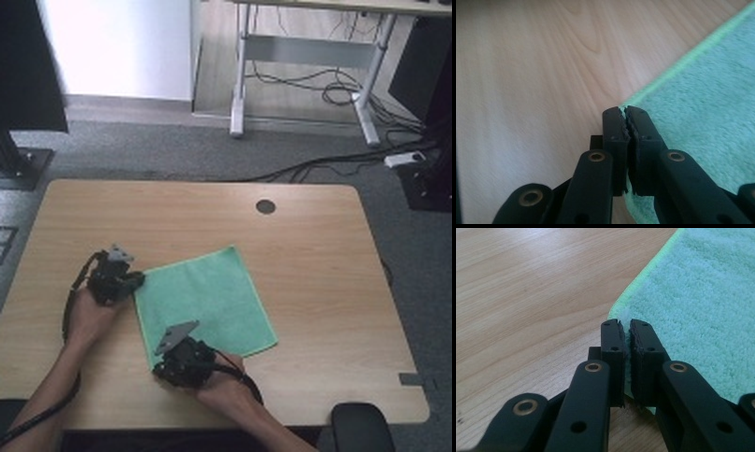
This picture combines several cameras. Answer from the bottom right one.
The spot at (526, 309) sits 12.6cm from the camera.
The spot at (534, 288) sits 13.2cm from the camera.
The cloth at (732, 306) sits 11.6cm from the camera.
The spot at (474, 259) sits 14.2cm from the camera.
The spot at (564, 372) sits 10.9cm from the camera.
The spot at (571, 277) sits 13.7cm from the camera.
